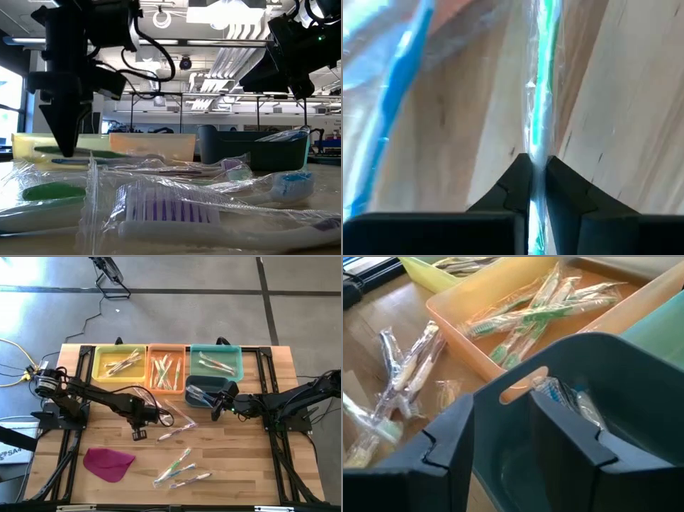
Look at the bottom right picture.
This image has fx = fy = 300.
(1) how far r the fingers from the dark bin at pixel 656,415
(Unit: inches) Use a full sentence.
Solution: The gap from the gripper tips to the dark bin at pixel 656,415 is around 6.4 inches.
